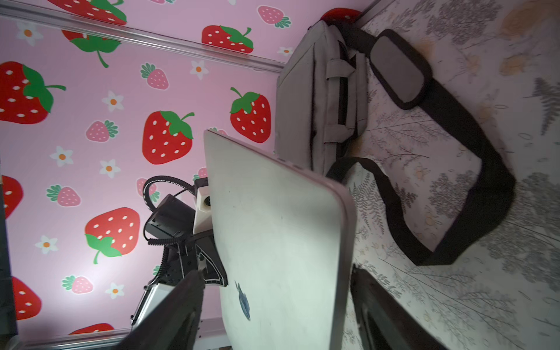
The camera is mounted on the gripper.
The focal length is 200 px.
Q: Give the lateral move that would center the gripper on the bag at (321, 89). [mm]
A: right 102
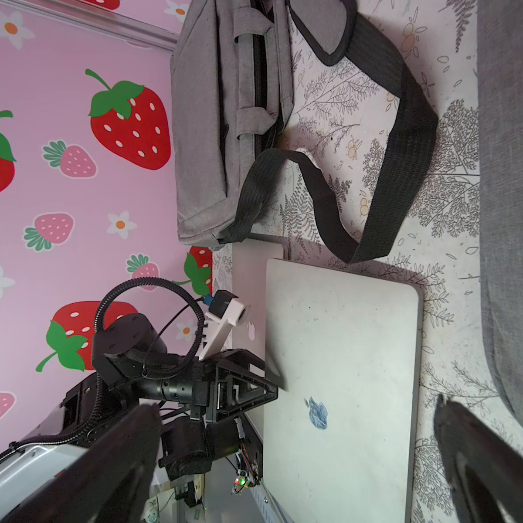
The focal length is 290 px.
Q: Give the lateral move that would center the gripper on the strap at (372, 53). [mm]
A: right 67
